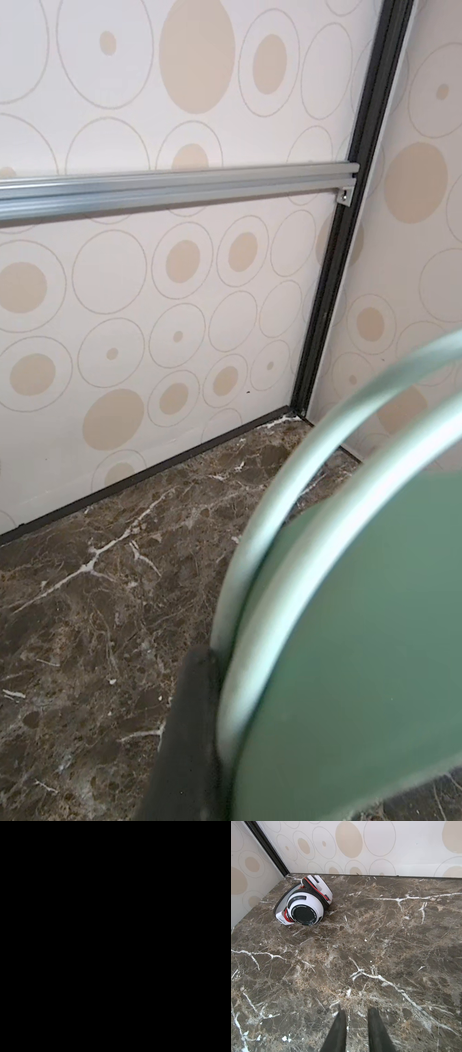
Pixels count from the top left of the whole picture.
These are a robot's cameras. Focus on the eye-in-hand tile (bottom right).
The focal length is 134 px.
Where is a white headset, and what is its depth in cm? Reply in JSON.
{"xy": [305, 903], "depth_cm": 34.6}
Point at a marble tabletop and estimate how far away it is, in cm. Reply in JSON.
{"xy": [415, 945], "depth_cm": 29.1}
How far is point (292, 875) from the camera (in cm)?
65.9
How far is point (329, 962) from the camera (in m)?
0.33
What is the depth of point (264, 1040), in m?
0.27
